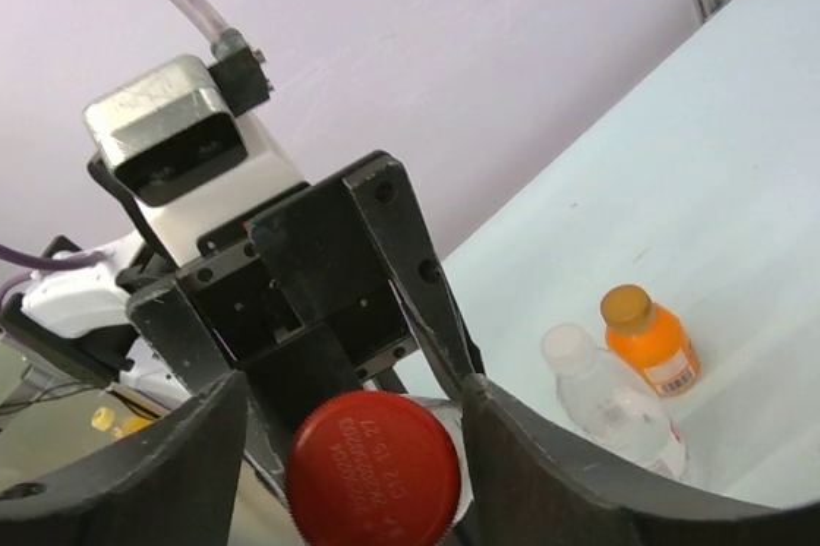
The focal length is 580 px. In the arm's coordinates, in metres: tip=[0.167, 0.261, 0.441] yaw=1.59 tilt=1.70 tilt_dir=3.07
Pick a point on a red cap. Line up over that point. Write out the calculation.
Red cap: at (374, 479)
Spot straight below the gripper: below the image
Error right in the image ≈ 0.005 m
Error up in the image ≈ -0.030 m (measured parallel to the ground, though from here the point appears above the landing spot)
Image right, in the arm's axes = (cos(yaw), sin(yaw)) = (cos(1.59), sin(1.59)) = (-0.019, 1.000)
Image up, in the arm's axes = (-sin(yaw), cos(yaw)) = (-1.000, -0.019)
Move = error right · image right + error up · image up = 0.005 · (-0.019, 1.000) + (-0.030) · (-1.000, -0.019) = (0.030, 0.006) m
Target = tip + move = (0.167, 0.261) + (0.030, 0.006) = (0.197, 0.267) m
Length of the move = √(0.030² + 0.006²) = 0.031 m
Lined up to begin with (within 0.02 m)? 0.031 ≥ 0.02, so no
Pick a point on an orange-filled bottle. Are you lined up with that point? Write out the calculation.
Orange-filled bottle: at (652, 350)
Spot straight below the gripper: below the image
Error right in the image ≈ 0.058 m
Error up in the image ≈ 0.242 m
Image right, in the arm's axes = (cos(yaw), sin(yaw)) = (cos(1.59), sin(1.59)) = (-0.019, 1.000)
Image up, in the arm's axes = (-sin(yaw), cos(yaw)) = (-1.000, -0.019)
Move = error right · image right + error up · image up = 0.058 · (-0.019, 1.000) + 0.242 · (-1.000, -0.019) = (-0.243, 0.053) m
Target = tip + move = (0.167, 0.261) + (-0.243, 0.053) = (-0.076, 0.314) m
Length of the move = √((-0.243)² + 0.053²) = 0.249 m
Lined up (within 0.02 m)? 0.249 ≥ 0.02, so no
